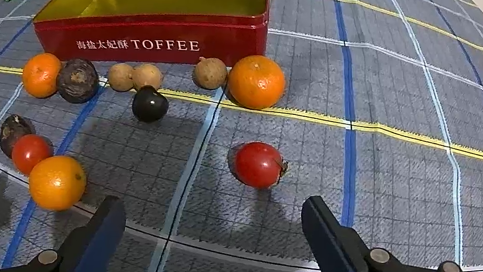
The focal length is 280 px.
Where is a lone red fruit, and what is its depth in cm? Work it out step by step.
Location: (257, 165)
Endpoints: (243, 183), (267, 144)
Apparent size = √((267 - 243)² + (183 - 144)²) = 46 px
True size ≈ 2.7 cm
Depth = focal length · true size / apparent size = 280 · 2.7 / 46 = 16.4 cm
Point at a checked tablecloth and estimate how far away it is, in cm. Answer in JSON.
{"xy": [395, 100], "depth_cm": 20.8}
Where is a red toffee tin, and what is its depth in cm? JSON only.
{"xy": [152, 41], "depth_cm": 22.3}
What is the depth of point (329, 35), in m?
0.264
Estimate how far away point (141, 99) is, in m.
0.191
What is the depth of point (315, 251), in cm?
9.0
